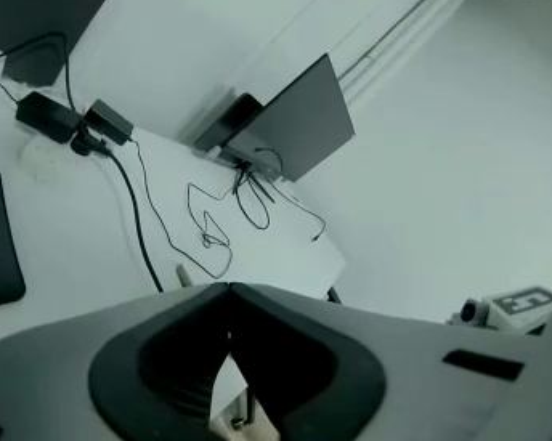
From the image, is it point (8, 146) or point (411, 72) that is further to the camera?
point (411, 72)

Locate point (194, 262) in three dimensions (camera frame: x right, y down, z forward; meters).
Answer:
(-0.143, 0.079, 0.427)

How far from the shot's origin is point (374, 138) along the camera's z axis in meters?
1.36

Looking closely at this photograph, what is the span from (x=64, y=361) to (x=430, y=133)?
1617 mm

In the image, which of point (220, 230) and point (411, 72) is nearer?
point (220, 230)

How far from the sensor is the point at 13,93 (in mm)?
218

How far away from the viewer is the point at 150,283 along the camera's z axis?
1.046 ft

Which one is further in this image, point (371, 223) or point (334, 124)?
point (371, 223)

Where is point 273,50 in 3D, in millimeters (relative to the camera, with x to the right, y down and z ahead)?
(11, -551, 677)

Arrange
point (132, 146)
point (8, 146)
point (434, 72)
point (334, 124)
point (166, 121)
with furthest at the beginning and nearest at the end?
point (434, 72) > point (334, 124) > point (166, 121) > point (132, 146) > point (8, 146)

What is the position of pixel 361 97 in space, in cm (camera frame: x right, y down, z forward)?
(50.6, -66.8, 124.6)

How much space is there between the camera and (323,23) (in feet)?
2.29

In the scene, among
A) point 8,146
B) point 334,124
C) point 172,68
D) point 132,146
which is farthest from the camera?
point 334,124

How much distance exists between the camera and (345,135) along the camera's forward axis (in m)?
0.99

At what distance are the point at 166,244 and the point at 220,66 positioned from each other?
0.54m

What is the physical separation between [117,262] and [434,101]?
5.408 feet

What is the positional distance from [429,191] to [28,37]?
5.484ft

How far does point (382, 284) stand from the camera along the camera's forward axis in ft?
4.65

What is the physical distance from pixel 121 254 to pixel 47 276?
0.11 metres

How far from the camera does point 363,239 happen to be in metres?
1.44

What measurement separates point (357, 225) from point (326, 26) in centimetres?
105.3

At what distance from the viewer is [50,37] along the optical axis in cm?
20.3

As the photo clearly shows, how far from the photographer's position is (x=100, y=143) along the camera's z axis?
296mm
